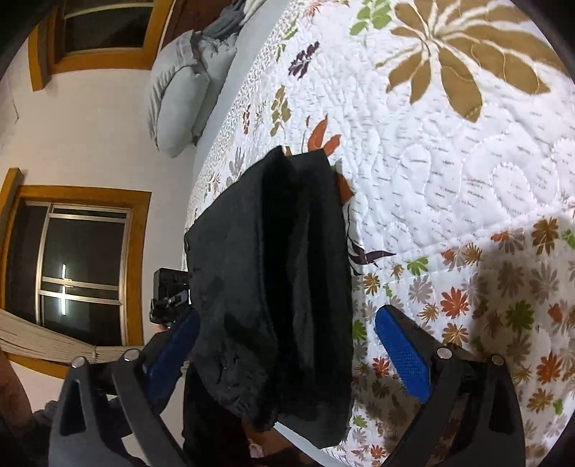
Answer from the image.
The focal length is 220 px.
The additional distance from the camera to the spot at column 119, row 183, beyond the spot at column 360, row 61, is one hundred thirty-seven centimetres.
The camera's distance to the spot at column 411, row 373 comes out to six centimetres.
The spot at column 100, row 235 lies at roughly one hundred forty centimetres from the camera.
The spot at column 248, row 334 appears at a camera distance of thirteen centimetres.
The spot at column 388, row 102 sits eleven centimetres from the camera.
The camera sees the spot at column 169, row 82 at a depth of eighty-two centimetres.
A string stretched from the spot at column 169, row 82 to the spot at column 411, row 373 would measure one hundred thirty-eight centimetres.
